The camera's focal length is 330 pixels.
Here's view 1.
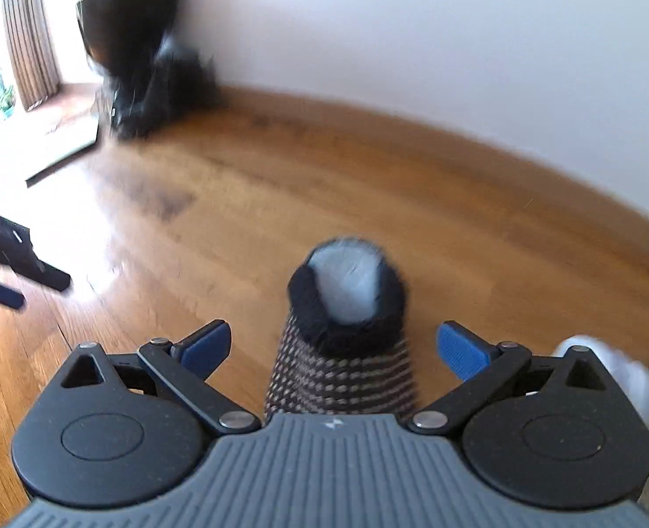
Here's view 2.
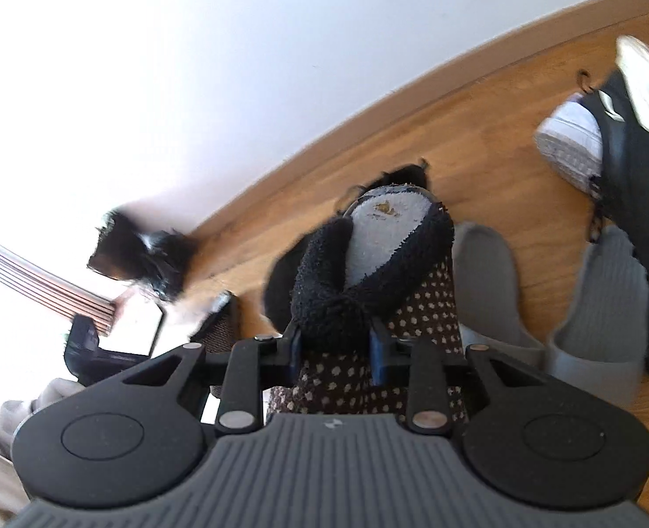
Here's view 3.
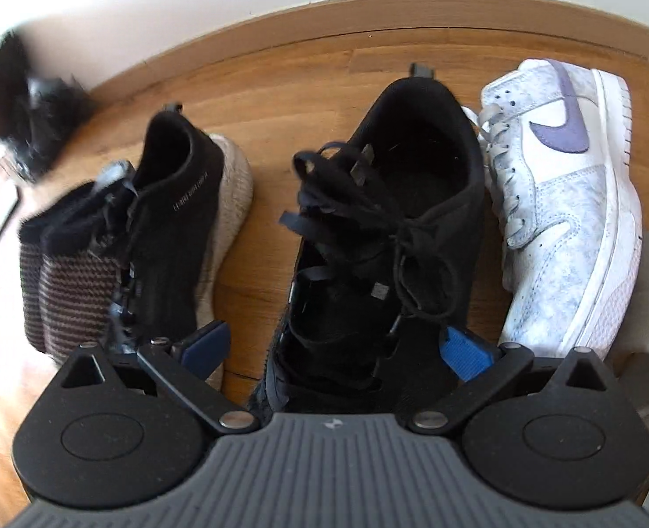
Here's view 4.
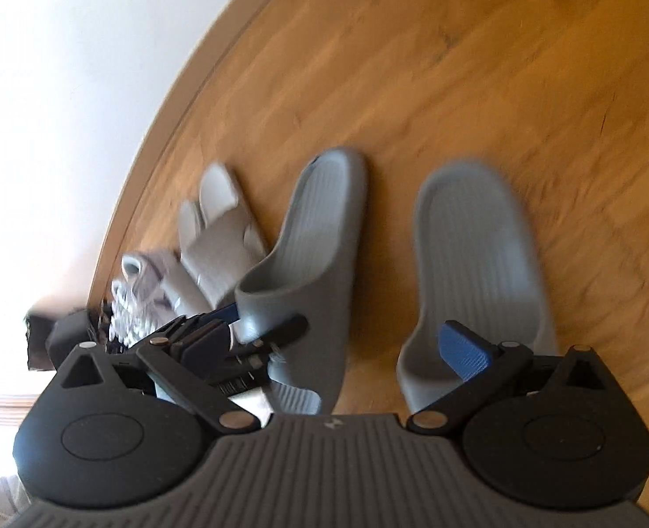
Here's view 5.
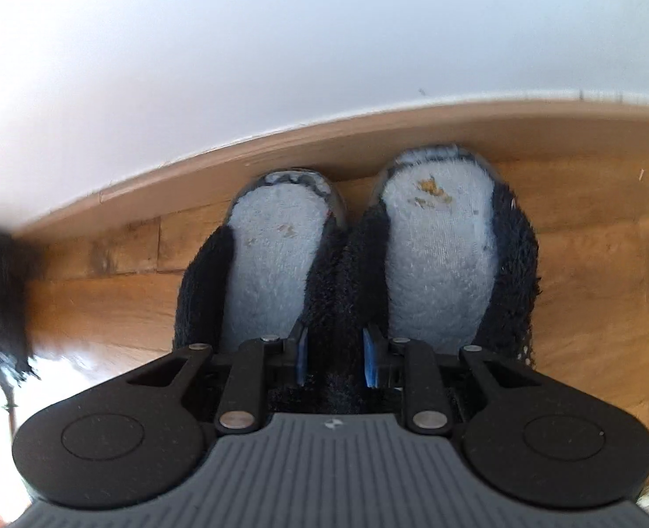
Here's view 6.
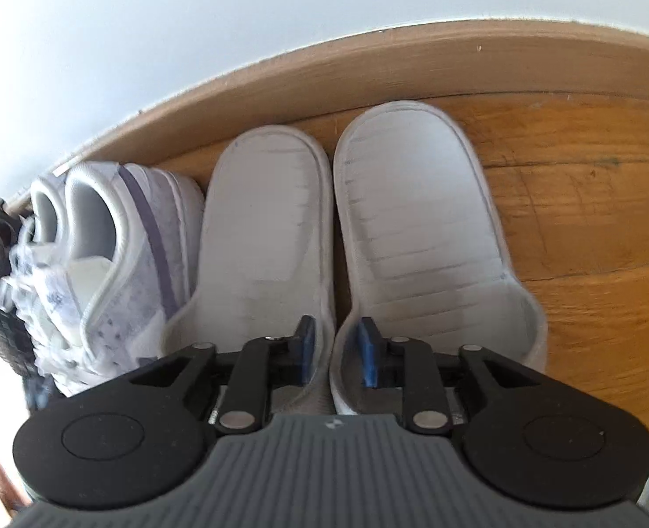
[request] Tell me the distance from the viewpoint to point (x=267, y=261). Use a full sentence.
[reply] Point (x=267, y=261) lies at roughly 15.9 centimetres from the camera.
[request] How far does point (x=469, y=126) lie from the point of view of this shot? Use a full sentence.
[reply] The distance from the camera to point (x=469, y=126) is 17.4 centimetres.
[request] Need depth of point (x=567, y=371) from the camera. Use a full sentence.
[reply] Seen from the camera, point (x=567, y=371) lies at a depth of 14.1 centimetres.
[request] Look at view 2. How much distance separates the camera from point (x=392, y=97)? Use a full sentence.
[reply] The camera sees point (x=392, y=97) at a depth of 60.5 centimetres.
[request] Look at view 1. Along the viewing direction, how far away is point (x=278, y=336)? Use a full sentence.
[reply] In camera coordinates, point (x=278, y=336) has a depth of 30.5 centimetres.
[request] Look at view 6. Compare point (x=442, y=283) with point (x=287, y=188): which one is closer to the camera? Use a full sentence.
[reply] When point (x=442, y=283) and point (x=287, y=188) are compared by distance to the camera, the closer is point (x=442, y=283).
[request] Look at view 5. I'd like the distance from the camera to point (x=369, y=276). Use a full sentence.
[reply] Measured from the camera, point (x=369, y=276) is 13.0 centimetres away.
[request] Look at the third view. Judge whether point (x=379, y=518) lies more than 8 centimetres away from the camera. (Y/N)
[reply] N
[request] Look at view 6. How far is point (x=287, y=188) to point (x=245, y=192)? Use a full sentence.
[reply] A straight line from point (x=287, y=188) to point (x=245, y=192) would be 2.4 centimetres long.
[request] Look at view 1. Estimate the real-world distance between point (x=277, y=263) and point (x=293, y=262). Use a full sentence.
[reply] Point (x=277, y=263) and point (x=293, y=262) are 1.8 centimetres apart.
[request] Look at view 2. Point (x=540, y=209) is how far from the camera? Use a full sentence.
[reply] Point (x=540, y=209) appears at a camera distance of 36.1 centimetres.
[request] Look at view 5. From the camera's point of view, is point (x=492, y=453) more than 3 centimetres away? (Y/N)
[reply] Y
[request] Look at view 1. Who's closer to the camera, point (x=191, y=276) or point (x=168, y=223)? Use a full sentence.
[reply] In the comparison between point (x=191, y=276) and point (x=168, y=223), the closer to the camera is point (x=191, y=276).
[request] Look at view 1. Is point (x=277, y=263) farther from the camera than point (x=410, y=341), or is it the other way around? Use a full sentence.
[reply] Of point (x=277, y=263) and point (x=410, y=341), the camera is farther from point (x=277, y=263).
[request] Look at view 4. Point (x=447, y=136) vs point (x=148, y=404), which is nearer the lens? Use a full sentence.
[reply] Between point (x=148, y=404) and point (x=447, y=136), the nearer to the camera turns out to be point (x=148, y=404).
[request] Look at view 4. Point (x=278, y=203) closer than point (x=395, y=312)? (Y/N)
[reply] N
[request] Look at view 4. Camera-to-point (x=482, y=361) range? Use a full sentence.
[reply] Point (x=482, y=361) has a depth from the camera of 9.3 centimetres.
